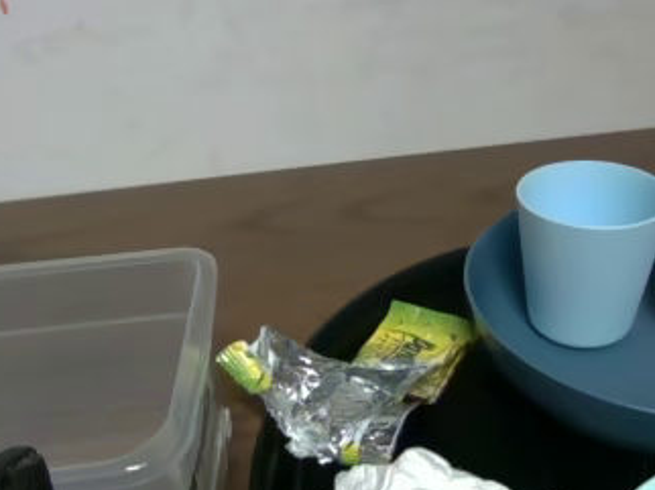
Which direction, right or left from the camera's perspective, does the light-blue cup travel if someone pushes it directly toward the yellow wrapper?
Left.
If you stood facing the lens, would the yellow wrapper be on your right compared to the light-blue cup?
Yes.
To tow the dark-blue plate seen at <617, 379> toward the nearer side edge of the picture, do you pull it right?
Yes.
